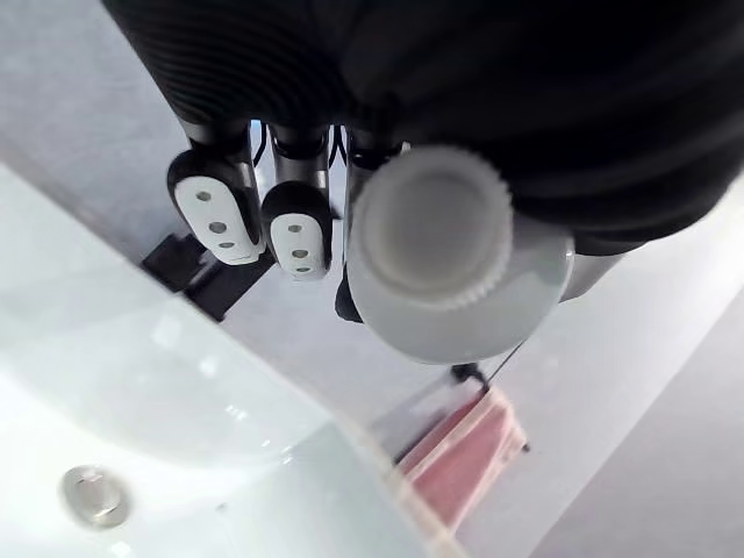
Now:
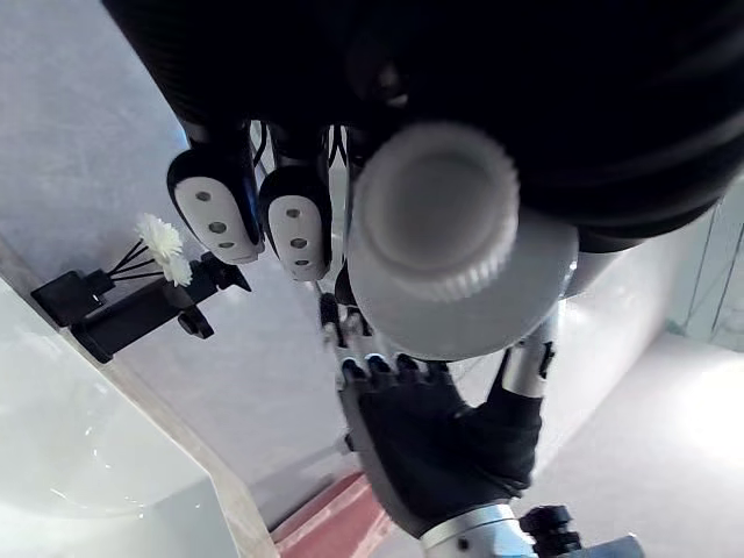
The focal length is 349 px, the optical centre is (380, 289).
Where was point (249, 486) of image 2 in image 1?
[365, 426]
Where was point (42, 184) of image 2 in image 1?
[120, 153]
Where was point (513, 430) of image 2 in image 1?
moved
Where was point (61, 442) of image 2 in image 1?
[200, 399]
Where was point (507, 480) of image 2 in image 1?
moved
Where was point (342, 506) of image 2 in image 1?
[459, 437]
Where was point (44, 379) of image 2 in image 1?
[172, 342]
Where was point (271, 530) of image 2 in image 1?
[396, 464]
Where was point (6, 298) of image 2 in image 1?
[123, 268]
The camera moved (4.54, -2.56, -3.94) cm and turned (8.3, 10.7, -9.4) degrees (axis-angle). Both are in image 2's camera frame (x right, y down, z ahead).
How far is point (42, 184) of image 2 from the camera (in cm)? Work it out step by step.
In image 1: (120, 153)
Lens distortion: small
Corrected for the turn = (120, 153) rotated by (-8.3, -10.7, 9.4) degrees = (48, 141)
Parallax in y = 141 − 184 = -43 px
Pixels from centre = 141 − 289 = -148 px
Depth = (focal length × move down − pixels from centre × move ahead) / parallax = (349 × (-2.56) − (-148) × (-3.94)) / (-43) = (-893.44 − 583.12) / (-43) = -1476.56 / (-43) = 34.3 cm
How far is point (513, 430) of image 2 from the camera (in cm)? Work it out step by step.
In image 1: it moved, so can't triangulate
Depth ≈ 13.9 cm
